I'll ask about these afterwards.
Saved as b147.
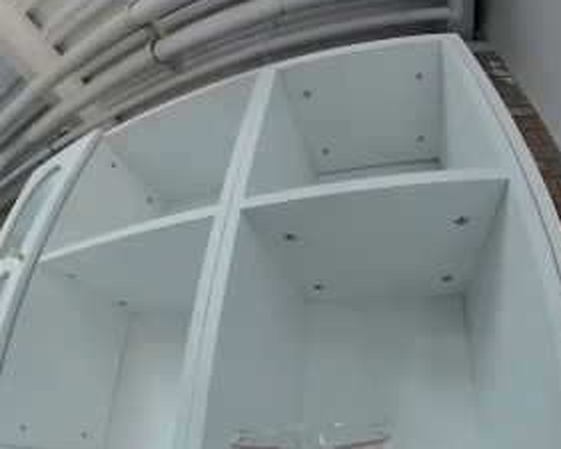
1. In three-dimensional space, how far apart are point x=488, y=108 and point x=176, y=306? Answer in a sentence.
Measured point to point, point x=488, y=108 and point x=176, y=306 are 23.0 inches apart.
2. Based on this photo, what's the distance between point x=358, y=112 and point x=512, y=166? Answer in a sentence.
The straight-line distance between point x=358, y=112 and point x=512, y=166 is 13.7 inches.
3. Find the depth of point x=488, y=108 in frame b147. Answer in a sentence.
The z-distance from the camera to point x=488, y=108 in frame b147 is 11.7 inches.
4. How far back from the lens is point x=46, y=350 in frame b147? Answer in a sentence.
Along the camera's viewing axis, point x=46, y=350 in frame b147 is 17.3 inches out.
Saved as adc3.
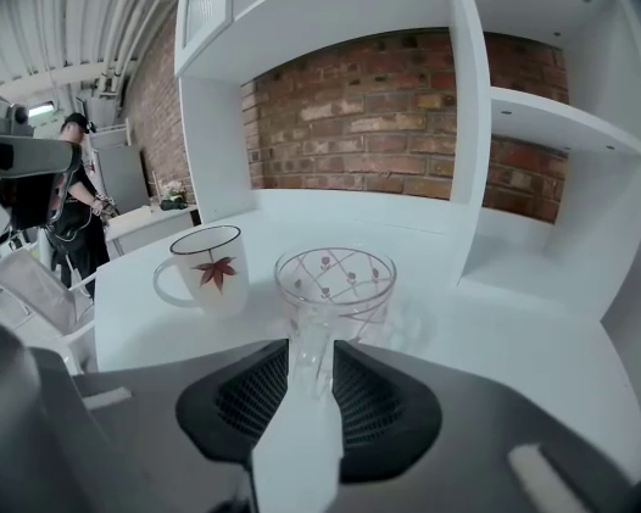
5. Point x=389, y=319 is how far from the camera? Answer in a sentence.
The distance between the lens and point x=389, y=319 is 8.1 inches.
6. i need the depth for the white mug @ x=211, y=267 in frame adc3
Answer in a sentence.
The camera sees the white mug @ x=211, y=267 in frame adc3 at a depth of 6.2 inches.
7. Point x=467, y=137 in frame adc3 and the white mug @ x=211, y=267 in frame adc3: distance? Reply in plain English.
Straight-line distance, point x=467, y=137 in frame adc3 to the white mug @ x=211, y=267 in frame adc3: 15.5 inches.
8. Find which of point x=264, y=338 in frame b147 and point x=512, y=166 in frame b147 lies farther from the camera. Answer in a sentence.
Between point x=264, y=338 in frame b147 and point x=512, y=166 in frame b147, the object deeper in the scene is point x=264, y=338 in frame b147.
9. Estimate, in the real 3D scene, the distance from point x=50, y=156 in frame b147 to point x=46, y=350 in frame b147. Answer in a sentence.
In the real scene, point x=50, y=156 in frame b147 and point x=46, y=350 in frame b147 are separated by 60.8 inches, point to point.
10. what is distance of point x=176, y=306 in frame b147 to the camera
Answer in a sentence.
The distance from the camera to point x=176, y=306 in frame b147 is 22.5 inches.
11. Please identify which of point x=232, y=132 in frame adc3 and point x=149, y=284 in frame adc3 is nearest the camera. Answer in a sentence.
Measured from the camera, the closer of point x=232, y=132 in frame adc3 and point x=149, y=284 in frame adc3 is point x=149, y=284 in frame adc3.
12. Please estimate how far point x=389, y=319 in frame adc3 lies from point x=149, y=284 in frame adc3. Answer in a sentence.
The 3D distance between point x=389, y=319 in frame adc3 and point x=149, y=284 in frame adc3 comes to 15.8 inches.
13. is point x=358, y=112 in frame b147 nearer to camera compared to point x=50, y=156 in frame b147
yes
